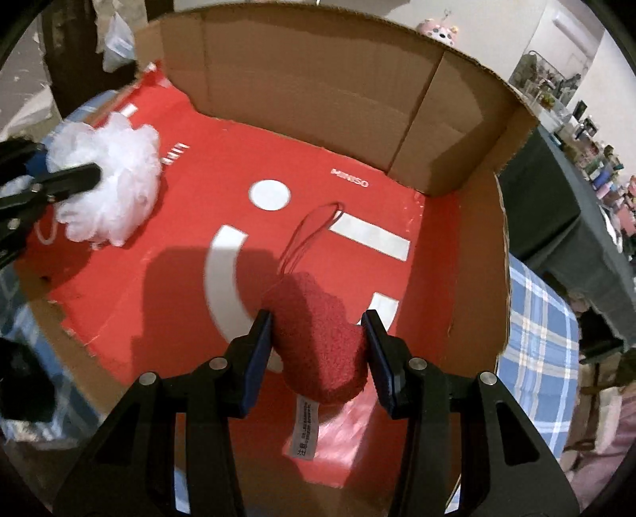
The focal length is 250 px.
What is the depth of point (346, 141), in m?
0.210
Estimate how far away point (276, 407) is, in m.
0.123
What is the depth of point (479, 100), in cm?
12.4
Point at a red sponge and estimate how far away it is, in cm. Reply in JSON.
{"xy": [321, 348], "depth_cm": 9.6}
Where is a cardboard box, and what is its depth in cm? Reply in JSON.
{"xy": [365, 88], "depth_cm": 16.0}
